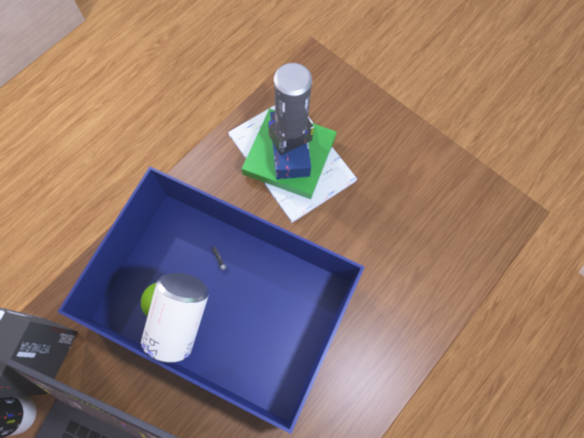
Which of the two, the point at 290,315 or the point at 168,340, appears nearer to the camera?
the point at 168,340

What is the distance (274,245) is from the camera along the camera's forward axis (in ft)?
2.79

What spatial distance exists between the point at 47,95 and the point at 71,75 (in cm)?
12.5

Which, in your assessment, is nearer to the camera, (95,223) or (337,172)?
(337,172)

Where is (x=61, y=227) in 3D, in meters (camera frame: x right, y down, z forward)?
(-0.829, 0.030, 1.709)

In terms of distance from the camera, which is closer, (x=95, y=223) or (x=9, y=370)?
(x=9, y=370)

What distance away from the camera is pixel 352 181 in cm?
88.9

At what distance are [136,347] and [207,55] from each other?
151.3 centimetres

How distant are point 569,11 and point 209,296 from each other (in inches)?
82.90

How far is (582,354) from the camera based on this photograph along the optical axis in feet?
5.28

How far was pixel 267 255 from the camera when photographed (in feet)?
2.78

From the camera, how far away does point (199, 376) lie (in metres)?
0.77

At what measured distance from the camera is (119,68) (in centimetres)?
192.2

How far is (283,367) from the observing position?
789 millimetres

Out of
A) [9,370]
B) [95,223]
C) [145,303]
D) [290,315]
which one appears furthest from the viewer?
[95,223]

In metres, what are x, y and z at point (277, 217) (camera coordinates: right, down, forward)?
(-0.026, -0.002, 0.874)

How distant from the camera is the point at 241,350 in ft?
2.61

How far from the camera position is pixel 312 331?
2.651 ft

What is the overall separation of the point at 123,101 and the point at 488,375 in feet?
5.48

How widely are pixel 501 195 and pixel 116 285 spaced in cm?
72.4

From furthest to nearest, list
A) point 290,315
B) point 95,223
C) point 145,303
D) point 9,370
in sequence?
point 95,223 > point 290,315 > point 145,303 > point 9,370

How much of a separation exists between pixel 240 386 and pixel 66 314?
0.29 m

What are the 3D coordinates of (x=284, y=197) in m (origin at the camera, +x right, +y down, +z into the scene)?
(-0.014, -0.040, 0.876)
